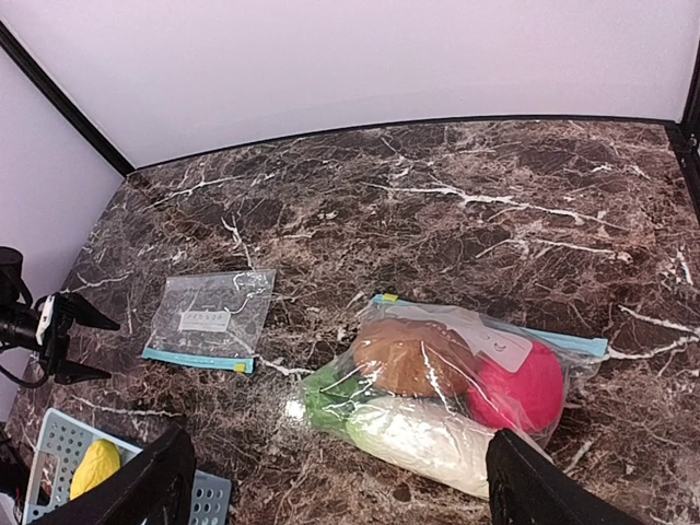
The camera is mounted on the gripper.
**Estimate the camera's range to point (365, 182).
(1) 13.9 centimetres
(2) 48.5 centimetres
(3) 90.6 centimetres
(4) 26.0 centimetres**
2

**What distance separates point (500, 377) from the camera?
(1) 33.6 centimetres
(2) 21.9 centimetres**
2

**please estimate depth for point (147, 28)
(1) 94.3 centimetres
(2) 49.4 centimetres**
2

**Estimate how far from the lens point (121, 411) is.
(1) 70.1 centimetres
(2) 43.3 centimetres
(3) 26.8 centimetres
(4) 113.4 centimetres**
2

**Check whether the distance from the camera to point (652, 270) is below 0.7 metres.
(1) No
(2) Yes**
2

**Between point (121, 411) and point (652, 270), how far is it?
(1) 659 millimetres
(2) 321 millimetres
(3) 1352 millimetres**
1

